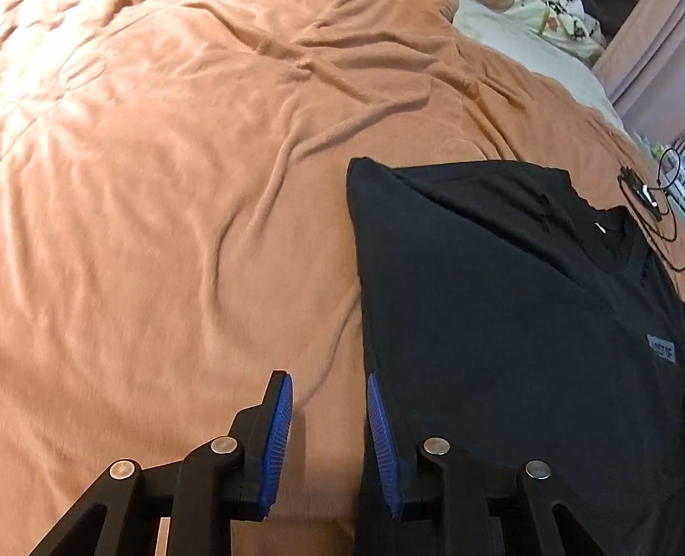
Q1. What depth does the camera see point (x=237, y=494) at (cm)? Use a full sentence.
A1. The distance from the camera to point (x=237, y=494) is 6.3 cm.

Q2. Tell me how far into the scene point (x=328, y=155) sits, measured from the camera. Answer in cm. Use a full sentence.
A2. From the lens, point (x=328, y=155) is about 23.9 cm away.

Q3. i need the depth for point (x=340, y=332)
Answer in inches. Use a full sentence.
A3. The z-distance from the camera to point (x=340, y=332) is 6.8 in.

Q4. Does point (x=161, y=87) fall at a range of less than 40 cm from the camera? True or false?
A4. True.

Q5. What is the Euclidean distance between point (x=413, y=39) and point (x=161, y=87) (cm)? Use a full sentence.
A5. Point (x=413, y=39) and point (x=161, y=87) are 28.4 cm apart.

